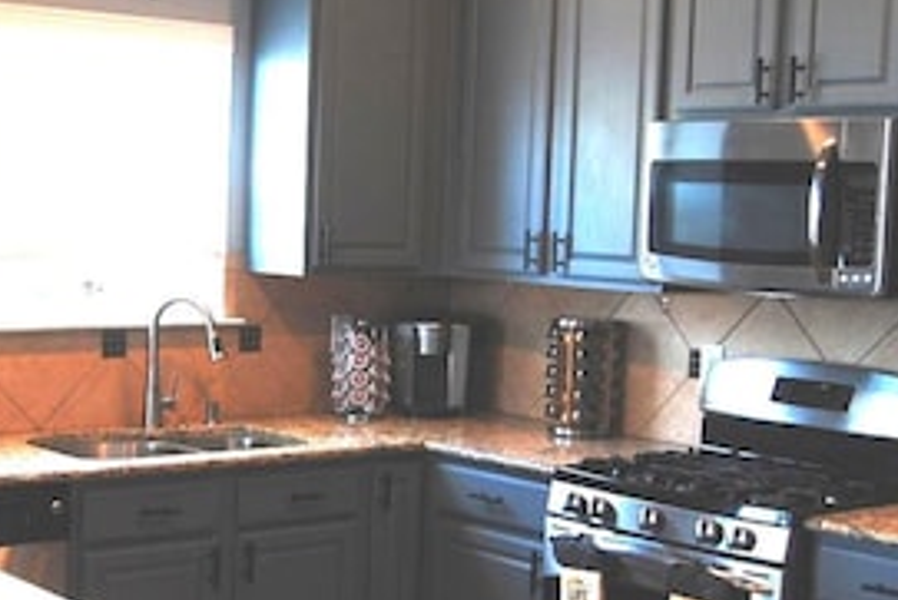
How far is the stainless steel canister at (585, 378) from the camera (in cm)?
469.5
